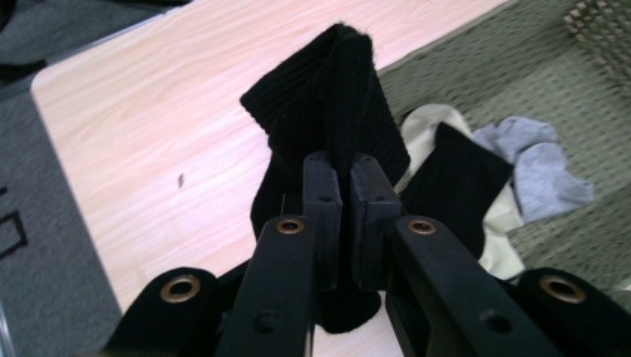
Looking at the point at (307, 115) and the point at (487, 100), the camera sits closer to the point at (307, 115).
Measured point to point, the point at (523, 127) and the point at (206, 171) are 34.5 cm apart.
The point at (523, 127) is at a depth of 33.0 cm.
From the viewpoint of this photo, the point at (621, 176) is 36.9 cm away.
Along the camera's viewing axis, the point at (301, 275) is 6.1 cm out.
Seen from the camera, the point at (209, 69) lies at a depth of 40.5 cm.
